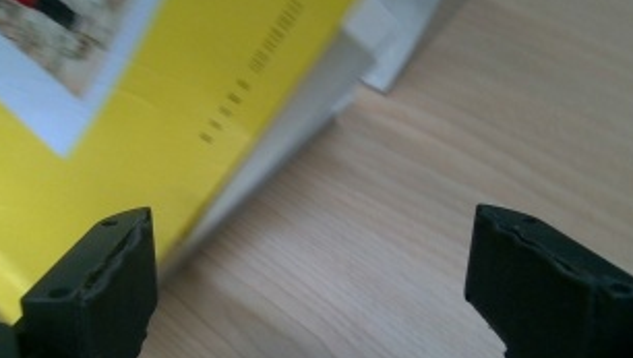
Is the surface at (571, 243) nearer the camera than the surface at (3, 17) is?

yep

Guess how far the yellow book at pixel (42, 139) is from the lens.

Somewhere near 4.6 inches.

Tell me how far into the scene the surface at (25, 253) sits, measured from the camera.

Looks like 4.3 inches.

